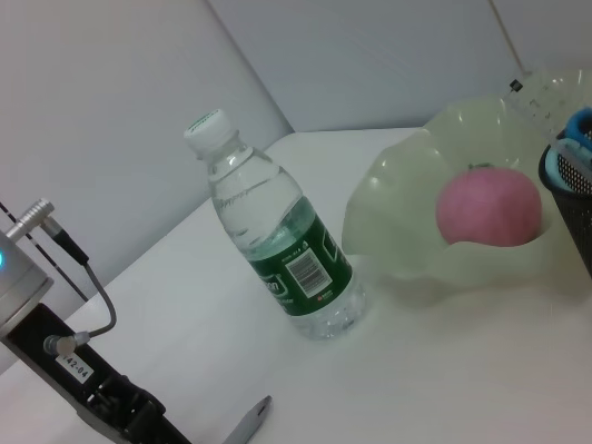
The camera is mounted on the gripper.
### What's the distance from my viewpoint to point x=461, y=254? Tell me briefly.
The depth is 38.4cm.

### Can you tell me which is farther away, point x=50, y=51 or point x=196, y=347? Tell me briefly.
Point x=50, y=51 is further away.

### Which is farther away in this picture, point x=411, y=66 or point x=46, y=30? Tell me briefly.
That's point x=46, y=30.

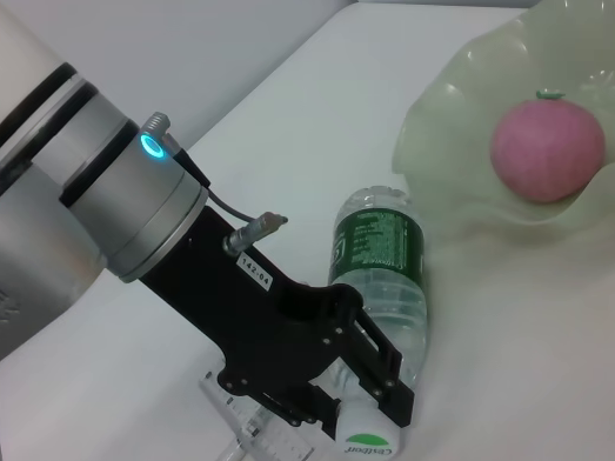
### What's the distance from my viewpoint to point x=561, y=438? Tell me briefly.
The depth is 33.7cm.

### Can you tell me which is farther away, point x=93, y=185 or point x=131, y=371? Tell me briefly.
Point x=131, y=371 is further away.

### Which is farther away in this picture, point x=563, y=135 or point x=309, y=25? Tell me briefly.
That's point x=309, y=25.

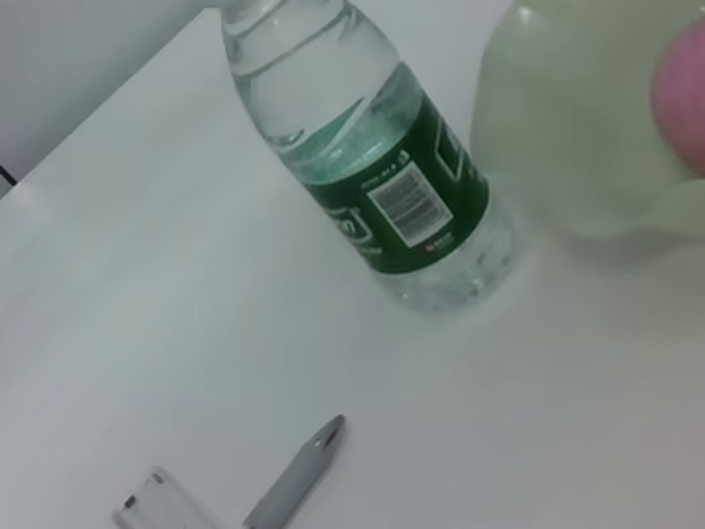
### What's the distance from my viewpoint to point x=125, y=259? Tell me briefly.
The depth is 66.7cm.

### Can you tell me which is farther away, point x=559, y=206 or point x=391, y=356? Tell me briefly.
Point x=391, y=356 is further away.

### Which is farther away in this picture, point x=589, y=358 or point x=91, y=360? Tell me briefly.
That's point x=91, y=360.

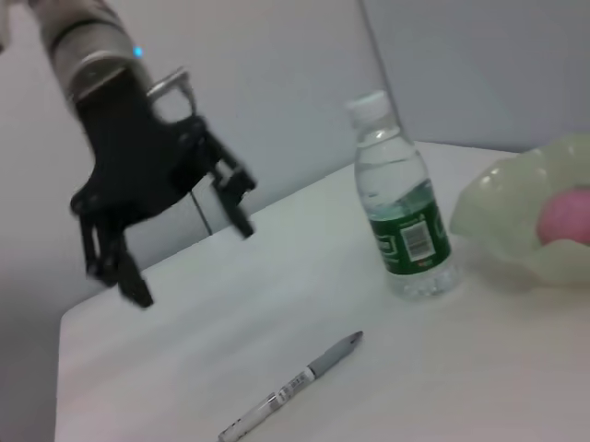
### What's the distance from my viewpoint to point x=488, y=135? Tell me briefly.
The depth is 74.5cm.

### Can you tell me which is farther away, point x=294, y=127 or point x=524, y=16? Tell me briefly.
Point x=294, y=127 is further away.

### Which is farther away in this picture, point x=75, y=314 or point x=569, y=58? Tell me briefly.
That's point x=75, y=314.

